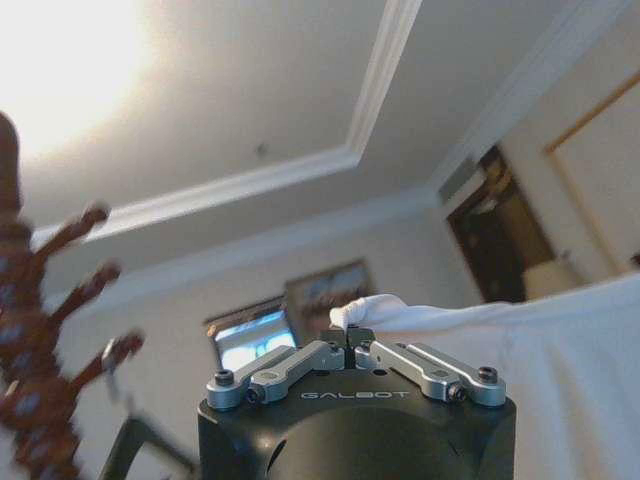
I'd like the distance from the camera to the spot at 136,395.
The depth is 3.2 metres.
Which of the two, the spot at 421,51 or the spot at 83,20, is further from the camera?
The spot at 421,51 lies farther out.
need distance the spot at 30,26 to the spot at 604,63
I get 2.6 metres.
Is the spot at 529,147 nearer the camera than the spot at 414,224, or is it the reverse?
the spot at 529,147
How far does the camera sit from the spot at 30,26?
1.3 metres, roughly.
